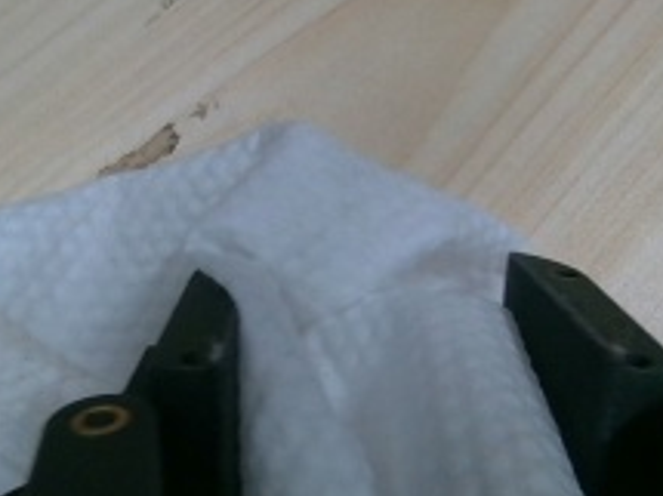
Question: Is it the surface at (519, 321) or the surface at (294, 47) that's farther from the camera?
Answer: the surface at (294, 47)

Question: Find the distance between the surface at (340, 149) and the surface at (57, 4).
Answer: 6.5cm

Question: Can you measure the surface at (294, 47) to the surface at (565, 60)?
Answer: 5.2cm

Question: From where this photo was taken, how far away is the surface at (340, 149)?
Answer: 11.9cm

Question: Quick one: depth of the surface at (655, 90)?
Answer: 12.7cm

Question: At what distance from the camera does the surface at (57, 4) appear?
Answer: 13.3cm

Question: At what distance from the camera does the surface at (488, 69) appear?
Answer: 12.8cm

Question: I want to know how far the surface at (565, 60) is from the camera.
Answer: 12.9cm

